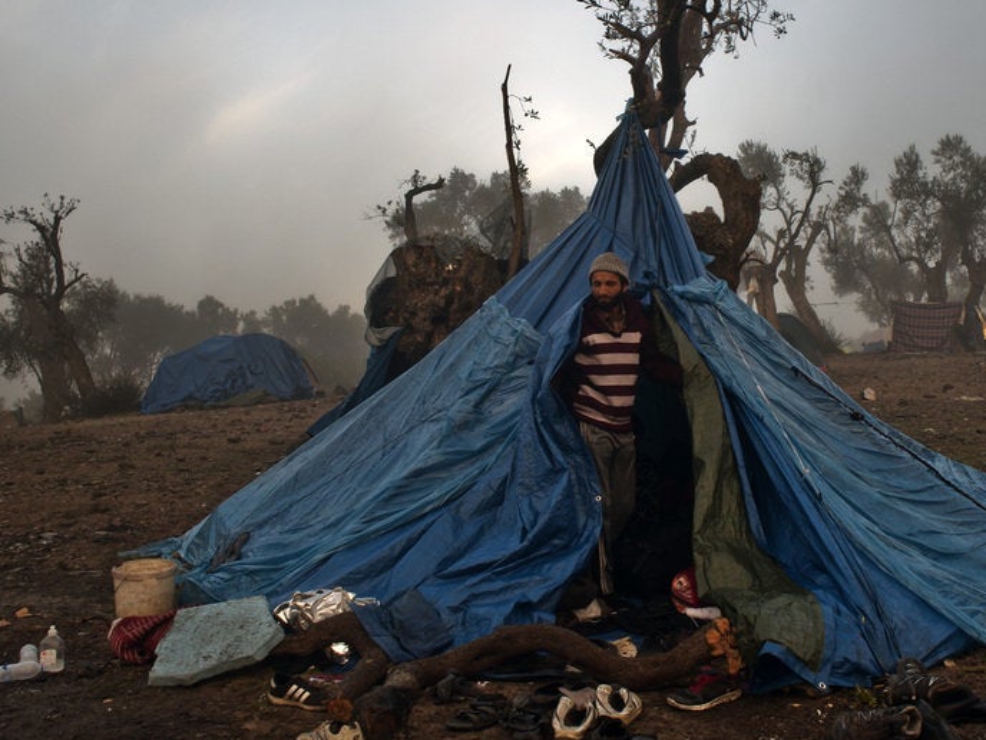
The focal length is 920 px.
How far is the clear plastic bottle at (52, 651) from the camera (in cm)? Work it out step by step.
Edge pixels: (51, 626), (51, 674)
True size across the view ≈ 24.6 cm
Size in the image = 674 - 626 = 48 px
Depth = focal length * true size / size in the image = 920 * 24.6 / 48 = 471.5 cm
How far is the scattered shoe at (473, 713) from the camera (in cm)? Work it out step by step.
Edge pixels: (445, 728), (508, 700)
True size across the view ≈ 29.0 cm
Size in the image = sqrt((508 - 445)^2 + (728 - 700)^2) = 69 px
Depth = focal length * true size / size in the image = 920 * 29.0 / 69 = 386.7 cm
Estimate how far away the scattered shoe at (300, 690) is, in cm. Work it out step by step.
Edge pixels: (267, 686), (327, 697)
True size across the view ≈ 27.1 cm
Size in the image = sqrt((327 - 267)^2 + (697 - 686)^2) = 61 px
Depth = focal length * true size / size in the image = 920 * 27.1 / 61 = 408.7 cm
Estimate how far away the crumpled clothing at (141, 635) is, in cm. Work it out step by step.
Edge pixels: (109, 628), (170, 628)
True size across the view ≈ 31.9 cm
Size in the image = 170 - 109 = 61 px
Depth = focal length * true size / size in the image = 920 * 31.9 / 61 = 481.1 cm
